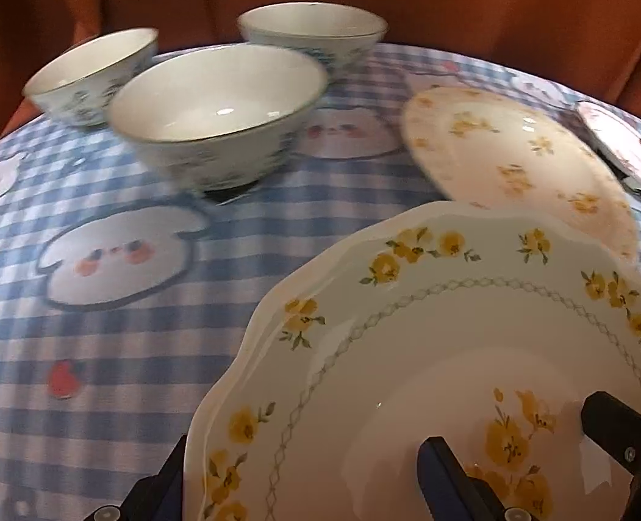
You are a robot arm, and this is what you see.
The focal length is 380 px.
the surface at [468, 434] distance to camera	11.7 cm.
range the surface at [34, 494] to the surface at [563, 515]	24.7 cm.
nearest to cam (the surface at [239, 289]|the surface at [449, 149])	The surface at [239, 289].
lens-to-surface at [280, 100] distance	22.9 cm.
depth of the surface at [563, 515]	9.9 cm.
nearest pick (the surface at [34, 494], the surface at [358, 165])	The surface at [34, 494].
